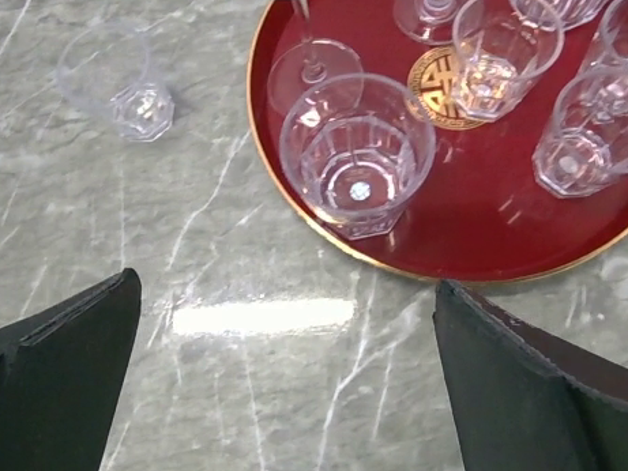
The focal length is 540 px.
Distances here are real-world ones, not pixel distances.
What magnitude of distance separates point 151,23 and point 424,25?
0.22 metres

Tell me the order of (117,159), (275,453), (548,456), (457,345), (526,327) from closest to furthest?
(548,456) < (526,327) < (457,345) < (275,453) < (117,159)

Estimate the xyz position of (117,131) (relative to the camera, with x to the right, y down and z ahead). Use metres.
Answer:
(-0.153, -0.081, 0.410)

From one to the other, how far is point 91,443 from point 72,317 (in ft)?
0.10

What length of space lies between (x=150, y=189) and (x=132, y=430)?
16.9 centimetres

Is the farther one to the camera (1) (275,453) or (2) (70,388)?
(1) (275,453)

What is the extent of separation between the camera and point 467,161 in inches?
14.68

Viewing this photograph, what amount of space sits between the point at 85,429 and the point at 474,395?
0.276 feet

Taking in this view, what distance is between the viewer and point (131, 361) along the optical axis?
0.36 m

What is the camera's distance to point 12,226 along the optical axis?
39.8 centimetres

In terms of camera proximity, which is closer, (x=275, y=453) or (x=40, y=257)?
(x=275, y=453)

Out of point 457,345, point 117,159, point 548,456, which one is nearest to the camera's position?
point 548,456

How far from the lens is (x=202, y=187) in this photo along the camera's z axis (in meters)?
0.39

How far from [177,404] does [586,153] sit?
0.32 m

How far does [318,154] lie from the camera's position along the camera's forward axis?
348 mm

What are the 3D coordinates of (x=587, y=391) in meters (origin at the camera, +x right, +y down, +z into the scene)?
(0.037, 0.021, 0.072)

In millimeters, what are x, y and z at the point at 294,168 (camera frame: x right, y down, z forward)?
(-11, -40, 315)

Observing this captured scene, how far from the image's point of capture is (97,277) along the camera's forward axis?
0.38 metres

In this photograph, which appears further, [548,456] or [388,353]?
[388,353]

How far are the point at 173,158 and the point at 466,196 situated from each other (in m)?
0.21

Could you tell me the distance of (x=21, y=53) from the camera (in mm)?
438

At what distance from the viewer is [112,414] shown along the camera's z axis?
0.13 meters

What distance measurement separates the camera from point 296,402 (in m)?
0.35
